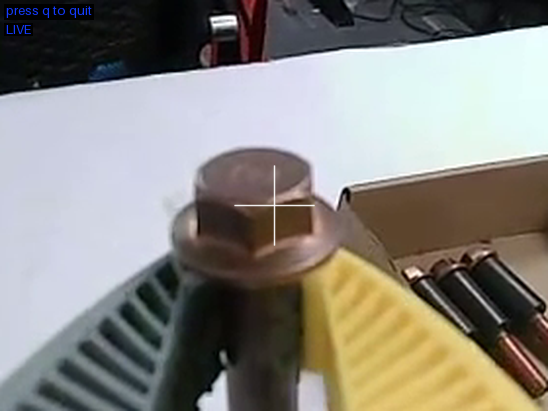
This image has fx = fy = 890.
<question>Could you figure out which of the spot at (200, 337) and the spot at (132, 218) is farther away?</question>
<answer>spot at (132, 218)</answer>
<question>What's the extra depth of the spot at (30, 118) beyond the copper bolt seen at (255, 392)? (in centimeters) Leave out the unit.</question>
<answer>30.7</answer>
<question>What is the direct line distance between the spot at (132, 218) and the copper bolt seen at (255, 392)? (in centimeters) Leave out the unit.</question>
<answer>28.0</answer>
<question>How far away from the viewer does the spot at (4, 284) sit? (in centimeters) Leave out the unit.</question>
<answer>35.6</answer>
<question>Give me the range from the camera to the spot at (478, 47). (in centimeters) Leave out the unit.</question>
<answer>57.2</answer>
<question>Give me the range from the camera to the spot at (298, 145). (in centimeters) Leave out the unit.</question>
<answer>45.8</answer>
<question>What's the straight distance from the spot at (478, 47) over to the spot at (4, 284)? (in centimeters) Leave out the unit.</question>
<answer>34.9</answer>
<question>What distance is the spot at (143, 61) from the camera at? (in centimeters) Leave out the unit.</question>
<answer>66.0</answer>
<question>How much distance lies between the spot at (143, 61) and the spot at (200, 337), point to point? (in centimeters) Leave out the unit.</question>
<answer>57.1</answer>
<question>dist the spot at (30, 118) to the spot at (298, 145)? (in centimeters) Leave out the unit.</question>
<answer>13.4</answer>
